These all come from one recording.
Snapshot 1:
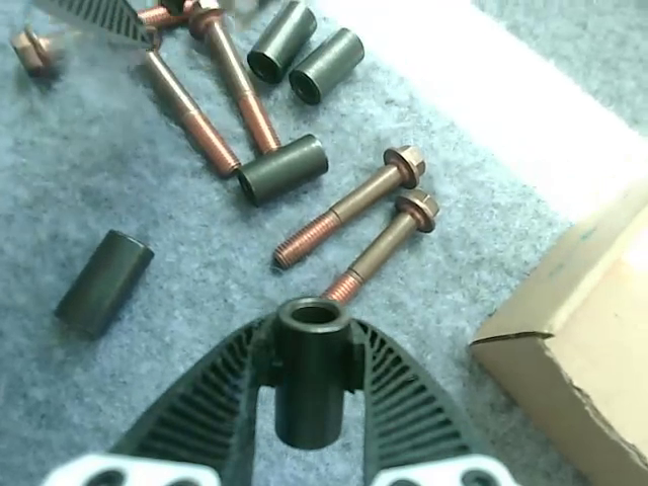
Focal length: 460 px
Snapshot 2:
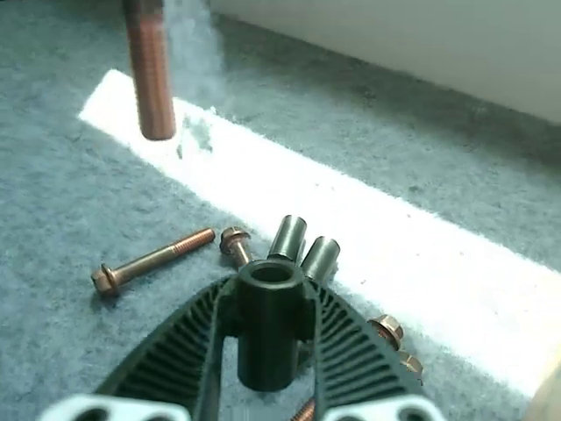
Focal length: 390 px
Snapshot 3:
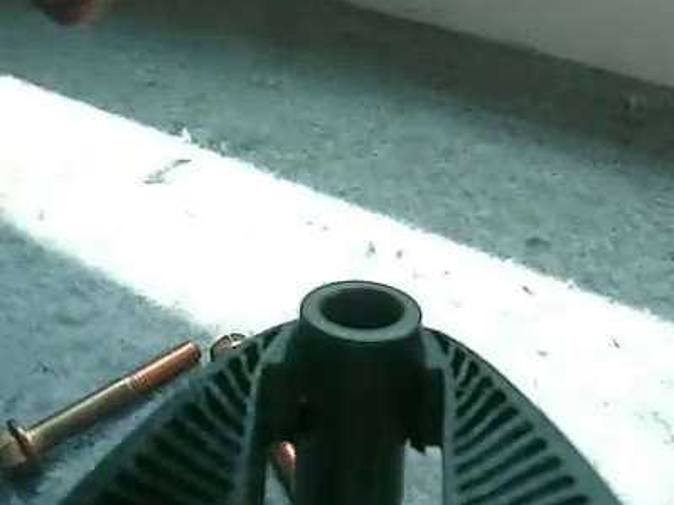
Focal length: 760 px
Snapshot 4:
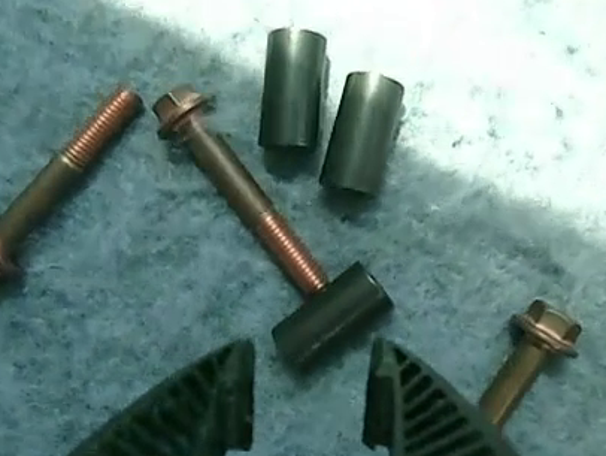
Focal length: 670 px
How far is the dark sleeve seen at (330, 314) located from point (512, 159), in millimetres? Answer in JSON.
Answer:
{"result_mm": 73}
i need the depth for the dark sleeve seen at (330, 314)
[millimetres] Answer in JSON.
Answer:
{"result_mm": 194}
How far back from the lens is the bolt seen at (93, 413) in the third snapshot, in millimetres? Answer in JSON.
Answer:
{"result_mm": 276}
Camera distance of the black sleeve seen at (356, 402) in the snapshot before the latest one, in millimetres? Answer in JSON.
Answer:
{"result_mm": 114}
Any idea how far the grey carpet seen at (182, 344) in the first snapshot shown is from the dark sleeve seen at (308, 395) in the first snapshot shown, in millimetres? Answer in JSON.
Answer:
{"result_mm": 74}
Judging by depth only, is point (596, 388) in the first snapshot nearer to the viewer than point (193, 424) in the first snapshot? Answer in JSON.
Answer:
{"result": false}
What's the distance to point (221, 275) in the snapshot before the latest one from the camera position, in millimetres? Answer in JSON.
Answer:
{"result_mm": 334}
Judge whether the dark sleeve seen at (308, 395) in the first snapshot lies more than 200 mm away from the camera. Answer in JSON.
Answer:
{"result": false}
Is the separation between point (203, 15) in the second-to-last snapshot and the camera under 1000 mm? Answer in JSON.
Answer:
{"result": true}
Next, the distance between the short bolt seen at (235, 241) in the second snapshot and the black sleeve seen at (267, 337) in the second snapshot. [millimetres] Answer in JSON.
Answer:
{"result_mm": 134}
